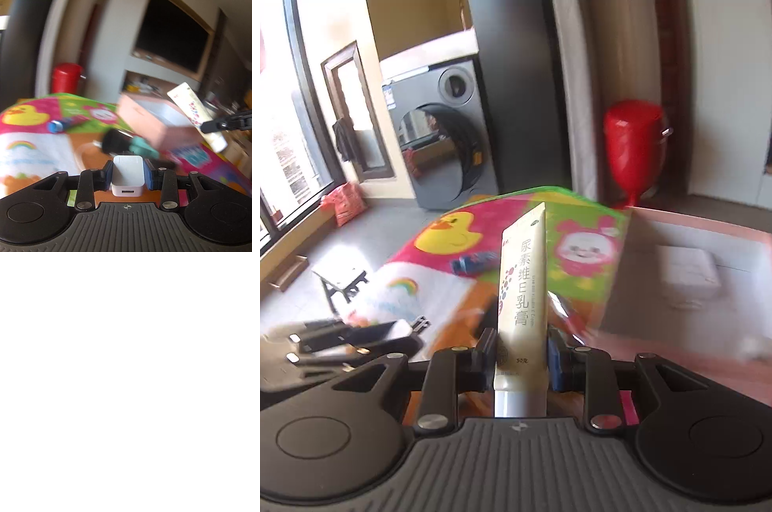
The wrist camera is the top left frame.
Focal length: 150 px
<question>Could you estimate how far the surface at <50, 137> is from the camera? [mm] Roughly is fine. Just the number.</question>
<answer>271</answer>
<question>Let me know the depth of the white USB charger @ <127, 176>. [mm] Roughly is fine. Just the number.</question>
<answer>124</answer>
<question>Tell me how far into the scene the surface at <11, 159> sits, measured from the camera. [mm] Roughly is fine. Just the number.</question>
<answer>182</answer>
